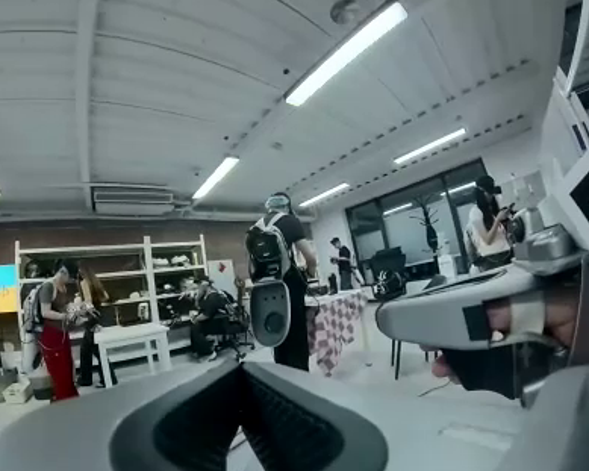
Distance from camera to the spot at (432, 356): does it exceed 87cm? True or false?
true
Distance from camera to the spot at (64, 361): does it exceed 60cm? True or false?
true
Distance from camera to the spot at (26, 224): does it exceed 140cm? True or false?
true
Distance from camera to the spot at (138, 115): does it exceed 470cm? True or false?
false
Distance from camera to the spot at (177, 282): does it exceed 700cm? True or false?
false
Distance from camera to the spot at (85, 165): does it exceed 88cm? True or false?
true
